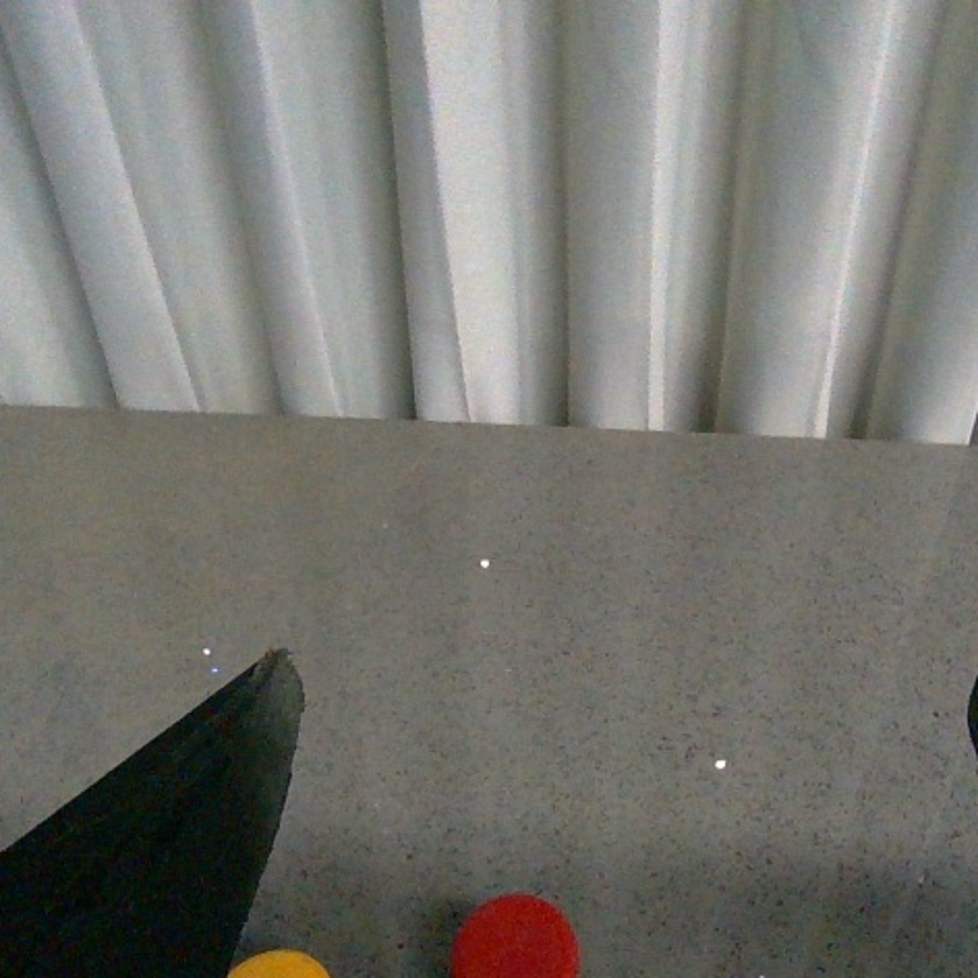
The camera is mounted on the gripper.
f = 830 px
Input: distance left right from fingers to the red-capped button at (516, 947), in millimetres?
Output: Left by 19mm.
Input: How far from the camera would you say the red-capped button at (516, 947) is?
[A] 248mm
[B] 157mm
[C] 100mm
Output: A
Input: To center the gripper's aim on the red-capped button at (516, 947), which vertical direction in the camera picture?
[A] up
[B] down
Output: B
